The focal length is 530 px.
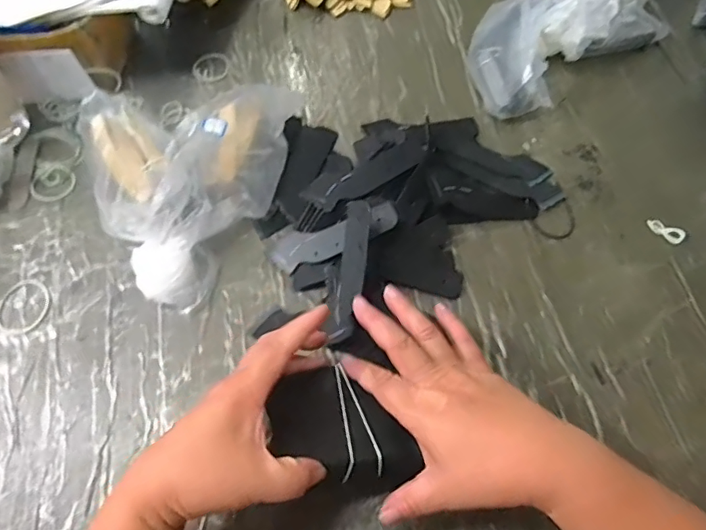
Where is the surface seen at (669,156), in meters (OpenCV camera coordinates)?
(0.332, -0.114, 0.555)

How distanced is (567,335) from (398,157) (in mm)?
219

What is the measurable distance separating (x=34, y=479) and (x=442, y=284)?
0.359 metres

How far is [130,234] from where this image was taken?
17.88 inches

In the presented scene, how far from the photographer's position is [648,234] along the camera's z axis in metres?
0.510

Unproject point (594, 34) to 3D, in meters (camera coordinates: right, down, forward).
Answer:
(0.249, -0.239, 0.539)

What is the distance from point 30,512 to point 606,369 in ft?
1.512

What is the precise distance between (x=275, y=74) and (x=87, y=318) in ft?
1.079

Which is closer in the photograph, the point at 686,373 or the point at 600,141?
the point at 686,373

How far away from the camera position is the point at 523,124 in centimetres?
57.3

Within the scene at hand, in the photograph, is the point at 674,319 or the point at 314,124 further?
the point at 314,124

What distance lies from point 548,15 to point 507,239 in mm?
260

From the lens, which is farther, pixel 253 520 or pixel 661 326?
pixel 661 326

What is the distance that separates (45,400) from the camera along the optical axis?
0.425 m

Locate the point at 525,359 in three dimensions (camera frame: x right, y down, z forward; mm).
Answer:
(146, 79, 453)

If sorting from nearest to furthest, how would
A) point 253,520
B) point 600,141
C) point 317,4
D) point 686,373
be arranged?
point 253,520 < point 686,373 < point 600,141 < point 317,4

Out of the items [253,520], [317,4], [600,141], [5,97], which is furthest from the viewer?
[317,4]

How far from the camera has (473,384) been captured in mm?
358

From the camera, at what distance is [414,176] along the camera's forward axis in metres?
0.489

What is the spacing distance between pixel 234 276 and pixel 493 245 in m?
0.243

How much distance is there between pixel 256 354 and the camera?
0.346 meters

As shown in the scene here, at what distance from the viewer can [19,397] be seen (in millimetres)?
426

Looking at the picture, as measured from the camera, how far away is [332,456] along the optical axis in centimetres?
37.9
